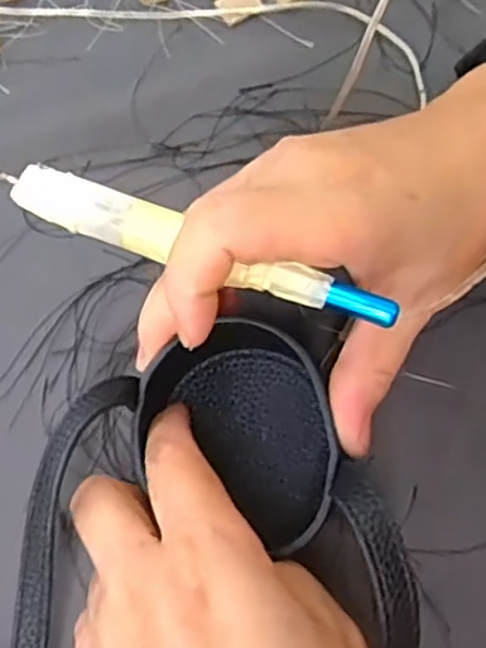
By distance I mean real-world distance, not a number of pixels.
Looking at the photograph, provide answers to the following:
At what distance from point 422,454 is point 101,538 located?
12.8 centimetres

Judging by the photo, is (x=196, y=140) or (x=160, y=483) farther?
(x=196, y=140)

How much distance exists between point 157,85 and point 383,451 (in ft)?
0.618

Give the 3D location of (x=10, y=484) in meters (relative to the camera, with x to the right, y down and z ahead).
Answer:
(-0.090, 0.062, 0.278)

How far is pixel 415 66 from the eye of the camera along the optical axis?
0.332m

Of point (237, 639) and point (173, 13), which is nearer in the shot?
point (237, 639)

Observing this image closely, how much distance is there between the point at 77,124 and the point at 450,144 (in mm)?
164

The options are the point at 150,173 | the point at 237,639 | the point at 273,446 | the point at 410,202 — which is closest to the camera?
the point at 237,639

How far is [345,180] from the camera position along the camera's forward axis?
0.219 m

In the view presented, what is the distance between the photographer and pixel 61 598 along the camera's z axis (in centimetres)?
26.2

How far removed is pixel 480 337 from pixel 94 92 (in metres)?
0.201

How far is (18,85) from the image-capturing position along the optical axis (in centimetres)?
32.4

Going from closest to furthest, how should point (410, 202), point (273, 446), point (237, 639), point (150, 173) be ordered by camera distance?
point (237, 639) < point (410, 202) < point (273, 446) < point (150, 173)

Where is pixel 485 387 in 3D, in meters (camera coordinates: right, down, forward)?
(0.096, 0.025, 0.301)

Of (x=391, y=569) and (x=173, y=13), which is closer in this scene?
(x=391, y=569)

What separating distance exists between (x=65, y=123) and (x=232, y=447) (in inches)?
6.36

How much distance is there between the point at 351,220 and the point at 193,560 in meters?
0.106

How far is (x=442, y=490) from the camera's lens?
0.281 m

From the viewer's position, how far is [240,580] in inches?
7.91

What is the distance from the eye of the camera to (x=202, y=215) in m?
0.208

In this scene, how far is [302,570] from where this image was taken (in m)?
0.235

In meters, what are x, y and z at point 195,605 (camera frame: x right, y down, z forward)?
(-0.013, 0.075, 0.197)

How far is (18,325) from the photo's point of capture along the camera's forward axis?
0.298 metres
